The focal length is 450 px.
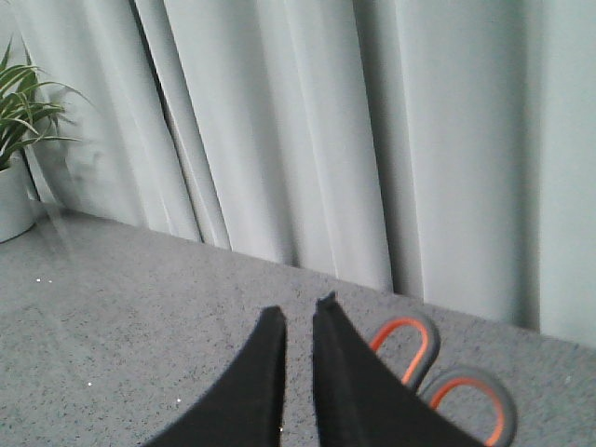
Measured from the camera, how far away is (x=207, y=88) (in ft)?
1.823

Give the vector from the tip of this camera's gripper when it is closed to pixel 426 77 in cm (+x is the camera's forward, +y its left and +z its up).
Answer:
(27.6, -10.7, 14.9)

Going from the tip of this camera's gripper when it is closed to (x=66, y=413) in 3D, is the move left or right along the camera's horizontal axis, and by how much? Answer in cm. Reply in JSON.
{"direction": "left", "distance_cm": 21.9}

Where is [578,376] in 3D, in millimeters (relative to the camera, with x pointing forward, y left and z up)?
(376, -227, -133)

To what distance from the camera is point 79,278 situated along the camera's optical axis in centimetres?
68.2

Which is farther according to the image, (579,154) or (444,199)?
(444,199)

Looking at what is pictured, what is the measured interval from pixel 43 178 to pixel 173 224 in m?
0.438

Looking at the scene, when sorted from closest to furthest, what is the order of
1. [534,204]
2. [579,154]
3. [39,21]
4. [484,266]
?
[579,154]
[534,204]
[484,266]
[39,21]

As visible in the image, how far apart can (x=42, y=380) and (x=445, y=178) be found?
45.5 centimetres

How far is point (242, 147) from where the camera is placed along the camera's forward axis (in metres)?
0.573

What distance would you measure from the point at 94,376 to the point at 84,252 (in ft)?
1.144

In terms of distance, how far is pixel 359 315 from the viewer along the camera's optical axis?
0.498m

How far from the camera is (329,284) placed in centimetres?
56.2

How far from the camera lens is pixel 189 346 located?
0.491 m

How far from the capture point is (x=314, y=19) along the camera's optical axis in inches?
16.93

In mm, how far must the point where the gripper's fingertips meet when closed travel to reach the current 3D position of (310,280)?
464

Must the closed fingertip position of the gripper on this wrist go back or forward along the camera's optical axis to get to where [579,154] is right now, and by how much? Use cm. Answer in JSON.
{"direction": "forward", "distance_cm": 24.1}

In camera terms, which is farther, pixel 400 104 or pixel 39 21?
pixel 39 21

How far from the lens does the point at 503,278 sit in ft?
1.474

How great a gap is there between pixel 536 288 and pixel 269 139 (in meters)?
0.341

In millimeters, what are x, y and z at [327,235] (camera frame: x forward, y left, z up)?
(569, -32, -27)

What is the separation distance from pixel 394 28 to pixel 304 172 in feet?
0.658

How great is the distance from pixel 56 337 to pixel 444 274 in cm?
45.5

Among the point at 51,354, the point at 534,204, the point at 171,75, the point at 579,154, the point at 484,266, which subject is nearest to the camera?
the point at 579,154

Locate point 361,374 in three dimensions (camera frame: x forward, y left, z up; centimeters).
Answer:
(7.8, -1.0, -2.8)

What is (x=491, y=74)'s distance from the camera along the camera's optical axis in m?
0.381

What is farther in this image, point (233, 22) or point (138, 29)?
point (138, 29)
